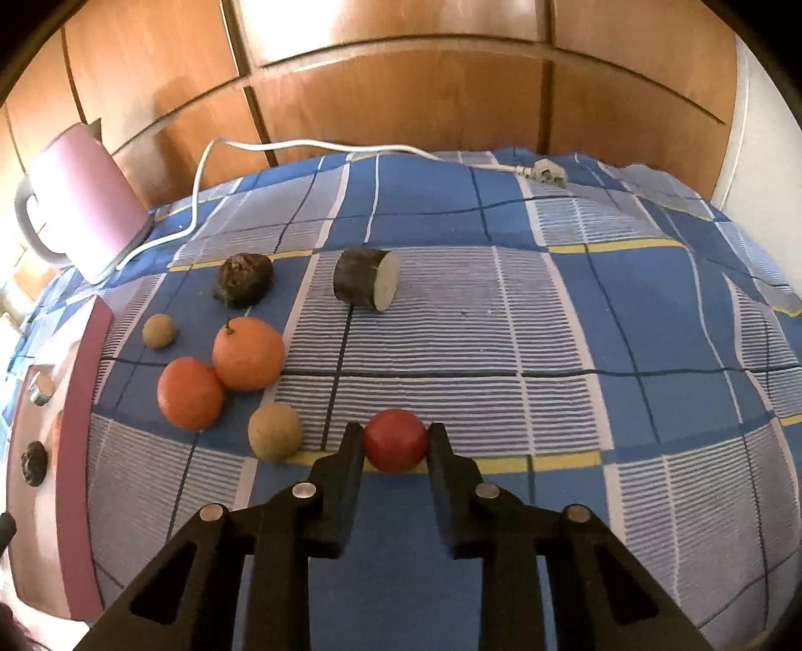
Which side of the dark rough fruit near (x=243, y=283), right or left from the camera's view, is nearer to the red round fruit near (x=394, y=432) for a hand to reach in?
Right.
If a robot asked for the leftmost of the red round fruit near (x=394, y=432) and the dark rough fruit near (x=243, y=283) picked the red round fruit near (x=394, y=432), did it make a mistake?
Yes.
